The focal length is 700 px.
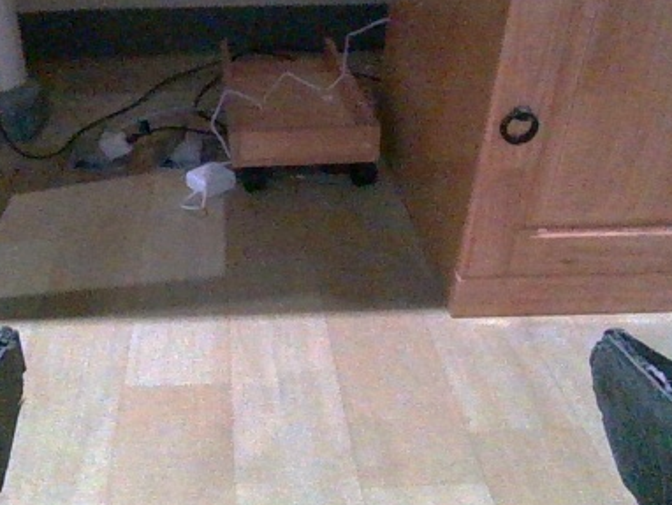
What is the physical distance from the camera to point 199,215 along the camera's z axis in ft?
3.69

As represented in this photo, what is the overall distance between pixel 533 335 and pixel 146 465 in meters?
0.51

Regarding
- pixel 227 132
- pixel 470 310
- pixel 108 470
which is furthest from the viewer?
pixel 227 132

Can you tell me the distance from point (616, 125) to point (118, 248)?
2.276ft

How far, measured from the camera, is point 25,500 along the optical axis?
0.68 meters

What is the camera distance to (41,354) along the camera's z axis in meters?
0.84

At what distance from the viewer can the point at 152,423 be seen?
0.78m

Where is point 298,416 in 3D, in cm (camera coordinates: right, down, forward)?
(-4.4, 18.3, 80.4)

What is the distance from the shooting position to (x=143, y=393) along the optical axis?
810 millimetres

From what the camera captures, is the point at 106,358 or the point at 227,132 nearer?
the point at 106,358

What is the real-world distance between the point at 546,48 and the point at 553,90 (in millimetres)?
52

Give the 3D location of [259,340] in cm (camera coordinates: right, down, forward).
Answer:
(-9.9, 11.2, 90.0)

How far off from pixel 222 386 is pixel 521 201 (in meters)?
0.42

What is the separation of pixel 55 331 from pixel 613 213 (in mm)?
719

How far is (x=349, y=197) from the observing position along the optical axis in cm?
120.0

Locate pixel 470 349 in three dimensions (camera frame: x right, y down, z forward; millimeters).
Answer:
(166, 120, 919)

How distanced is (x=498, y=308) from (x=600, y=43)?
1.179 ft

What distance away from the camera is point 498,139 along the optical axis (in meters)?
0.83

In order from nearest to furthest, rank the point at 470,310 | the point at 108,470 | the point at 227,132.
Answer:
the point at 108,470, the point at 470,310, the point at 227,132

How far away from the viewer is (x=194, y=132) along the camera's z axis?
53.69 inches

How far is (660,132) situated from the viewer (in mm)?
856

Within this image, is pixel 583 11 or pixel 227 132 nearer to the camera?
pixel 583 11
